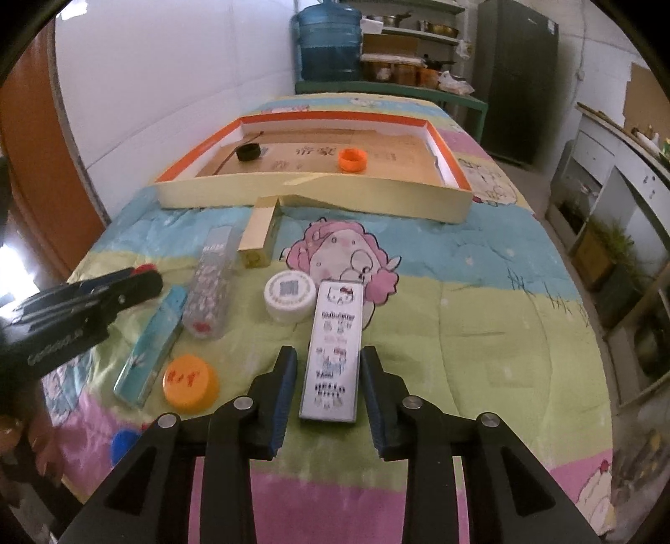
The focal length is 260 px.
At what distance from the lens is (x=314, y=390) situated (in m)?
0.107

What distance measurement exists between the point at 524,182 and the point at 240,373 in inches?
83.33

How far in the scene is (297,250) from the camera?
0.176 m

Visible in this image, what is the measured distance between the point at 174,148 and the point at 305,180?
0.310 meters

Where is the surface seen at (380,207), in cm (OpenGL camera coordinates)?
(4.0, 6.2, -19.5)

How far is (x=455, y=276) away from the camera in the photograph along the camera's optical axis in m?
0.160

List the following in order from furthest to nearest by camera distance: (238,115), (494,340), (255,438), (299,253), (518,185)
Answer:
1. (518,185)
2. (238,115)
3. (299,253)
4. (494,340)
5. (255,438)

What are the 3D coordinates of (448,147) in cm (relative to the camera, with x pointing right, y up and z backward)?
(12.8, 15.1, -23.0)

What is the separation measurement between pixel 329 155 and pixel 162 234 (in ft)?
0.643

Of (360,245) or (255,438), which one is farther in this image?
(360,245)

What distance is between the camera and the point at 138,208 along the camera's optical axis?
0.773 ft

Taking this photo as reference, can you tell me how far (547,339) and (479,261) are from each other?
0.077 meters

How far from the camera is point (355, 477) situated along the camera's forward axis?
0.294 feet

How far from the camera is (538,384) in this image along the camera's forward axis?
107mm

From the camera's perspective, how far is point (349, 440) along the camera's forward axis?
10.1 centimetres

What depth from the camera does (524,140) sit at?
140.0 centimetres

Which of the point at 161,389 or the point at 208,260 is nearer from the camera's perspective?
the point at 161,389
